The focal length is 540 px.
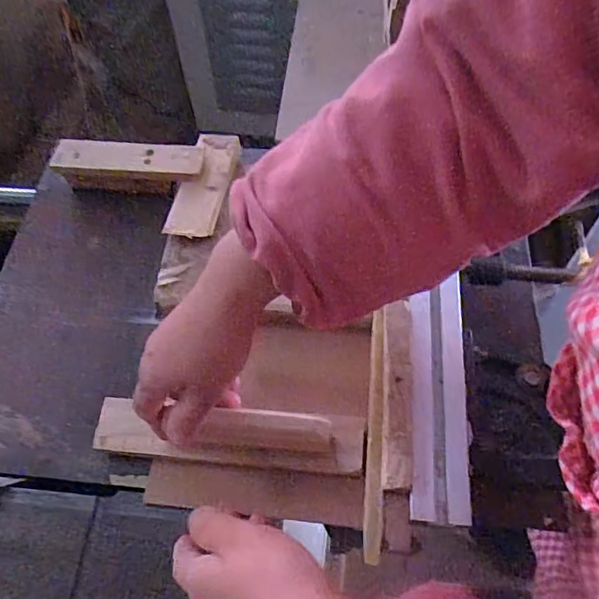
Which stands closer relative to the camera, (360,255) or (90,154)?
(360,255)

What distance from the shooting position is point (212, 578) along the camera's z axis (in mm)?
284

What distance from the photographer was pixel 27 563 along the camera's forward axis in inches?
15.26

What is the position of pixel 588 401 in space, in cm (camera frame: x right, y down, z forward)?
(11.8, 4.2, 21.9)

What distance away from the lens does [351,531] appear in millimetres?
378

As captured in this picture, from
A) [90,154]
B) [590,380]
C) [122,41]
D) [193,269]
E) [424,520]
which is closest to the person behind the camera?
[590,380]

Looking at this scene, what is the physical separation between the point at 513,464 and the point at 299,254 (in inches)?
9.55

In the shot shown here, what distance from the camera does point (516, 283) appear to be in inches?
18.03

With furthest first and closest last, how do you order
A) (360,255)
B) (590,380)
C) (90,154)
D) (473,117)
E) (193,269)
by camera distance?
(90,154) > (193,269) > (360,255) > (473,117) > (590,380)

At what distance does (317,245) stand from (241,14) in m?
1.05

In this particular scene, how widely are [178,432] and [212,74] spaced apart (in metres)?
1.15

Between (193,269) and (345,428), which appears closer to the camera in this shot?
(345,428)

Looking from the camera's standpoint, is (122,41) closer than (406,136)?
No

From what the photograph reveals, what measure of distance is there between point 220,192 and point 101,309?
0.502 feet

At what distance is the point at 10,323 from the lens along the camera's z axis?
48.1cm

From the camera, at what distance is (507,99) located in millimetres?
252

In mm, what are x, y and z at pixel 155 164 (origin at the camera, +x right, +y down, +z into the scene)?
(-141, -132, 522)

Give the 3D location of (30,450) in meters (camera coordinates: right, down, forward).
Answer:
(-0.215, 0.121, 0.425)

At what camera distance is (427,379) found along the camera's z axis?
39.6 centimetres

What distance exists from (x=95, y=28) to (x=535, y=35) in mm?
1273

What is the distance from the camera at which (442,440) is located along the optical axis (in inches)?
14.88

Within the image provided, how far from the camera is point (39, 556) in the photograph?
1.279 ft

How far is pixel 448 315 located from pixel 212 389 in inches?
7.69
